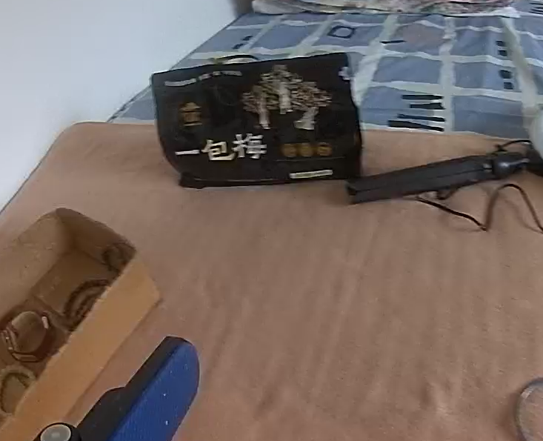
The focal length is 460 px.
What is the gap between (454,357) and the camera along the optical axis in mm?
329

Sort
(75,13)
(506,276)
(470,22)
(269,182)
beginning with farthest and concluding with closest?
(470,22), (75,13), (269,182), (506,276)

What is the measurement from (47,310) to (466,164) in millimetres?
489

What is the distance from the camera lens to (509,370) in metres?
0.306

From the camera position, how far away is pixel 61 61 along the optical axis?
2.302ft

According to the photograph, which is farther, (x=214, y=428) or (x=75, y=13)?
(x=75, y=13)

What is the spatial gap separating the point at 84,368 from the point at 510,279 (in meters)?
0.394

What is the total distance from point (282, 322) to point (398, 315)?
101 millimetres

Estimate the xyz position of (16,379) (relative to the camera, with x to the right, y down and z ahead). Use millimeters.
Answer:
(-264, 154, 385)

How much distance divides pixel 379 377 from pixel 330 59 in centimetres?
30.9

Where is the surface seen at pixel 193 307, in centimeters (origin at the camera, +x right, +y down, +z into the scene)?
(-7.6, 8.2, 42.6)

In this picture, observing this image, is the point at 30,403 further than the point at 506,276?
No

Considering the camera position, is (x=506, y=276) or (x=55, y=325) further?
(x=55, y=325)

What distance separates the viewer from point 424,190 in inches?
18.74

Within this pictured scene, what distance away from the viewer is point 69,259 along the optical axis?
0.501 m

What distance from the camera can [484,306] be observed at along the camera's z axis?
0.358 m

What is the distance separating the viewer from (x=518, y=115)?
596 millimetres

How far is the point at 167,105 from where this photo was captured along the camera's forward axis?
0.518 meters

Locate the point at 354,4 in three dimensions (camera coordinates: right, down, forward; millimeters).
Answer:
(188, -544, 1046)

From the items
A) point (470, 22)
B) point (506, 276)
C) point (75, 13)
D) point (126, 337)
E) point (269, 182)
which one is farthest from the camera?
point (470, 22)

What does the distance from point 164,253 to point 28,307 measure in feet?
0.578

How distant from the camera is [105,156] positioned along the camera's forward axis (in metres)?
0.669

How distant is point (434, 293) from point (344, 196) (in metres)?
0.166
